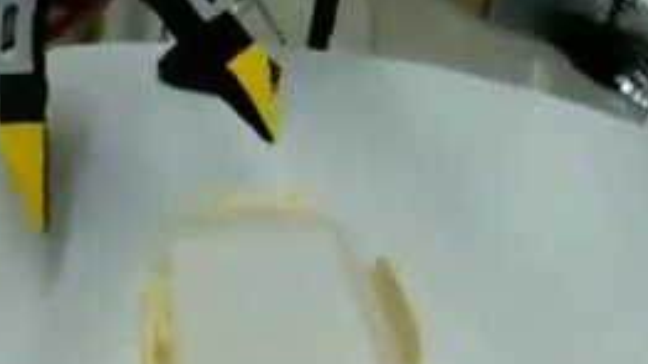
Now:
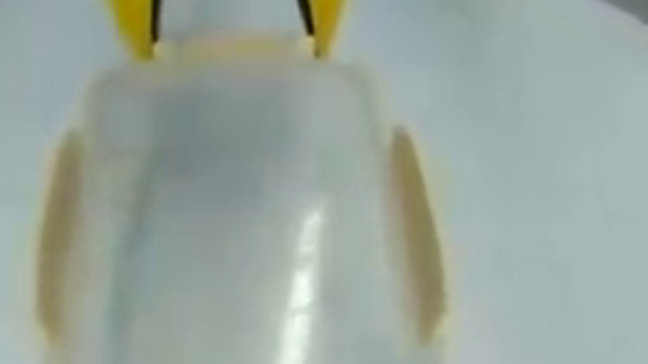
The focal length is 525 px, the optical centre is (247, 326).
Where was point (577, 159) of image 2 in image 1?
[574, 296]
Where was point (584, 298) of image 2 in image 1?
out of view
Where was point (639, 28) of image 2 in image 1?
[558, 108]
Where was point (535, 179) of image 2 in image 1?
[547, 341]
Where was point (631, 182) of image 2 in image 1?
[626, 299]
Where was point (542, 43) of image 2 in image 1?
[489, 157]
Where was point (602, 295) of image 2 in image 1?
out of view
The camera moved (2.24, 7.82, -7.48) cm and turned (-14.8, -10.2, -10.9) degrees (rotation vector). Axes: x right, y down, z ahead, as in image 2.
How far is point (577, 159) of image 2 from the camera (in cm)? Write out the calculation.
In image 1: (574, 296)
Lens distortion: too large to triangulate
Estimated depth ≈ 31.2 cm
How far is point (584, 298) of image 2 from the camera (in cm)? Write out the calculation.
In image 1: out of view, so can't triangulate
Estimated depth ≈ 26.4 cm
